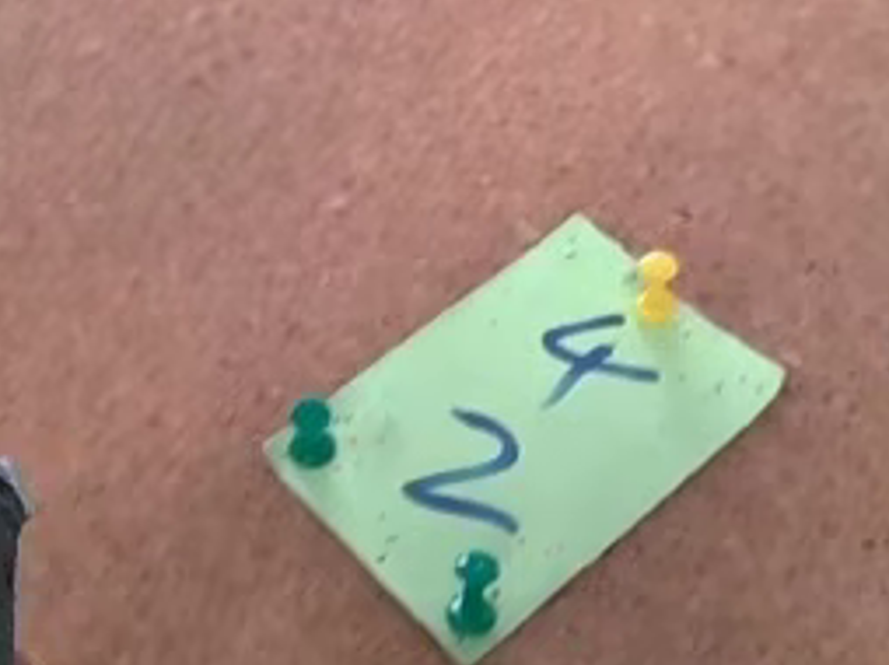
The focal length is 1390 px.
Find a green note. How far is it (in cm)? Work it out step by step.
Position in the image: (533, 425)
Edges: (437, 316), (625, 533)
Apparent size = √((625 - 437)² + (533 - 316)²) = 287 px
Real size ≈ 5.2 cm
Distance from the camera = focal length · real size / apparent size = 1390 · 5.2 / 287 = 25.2 cm
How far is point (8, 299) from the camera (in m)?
0.252
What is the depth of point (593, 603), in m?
0.224
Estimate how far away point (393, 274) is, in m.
0.260
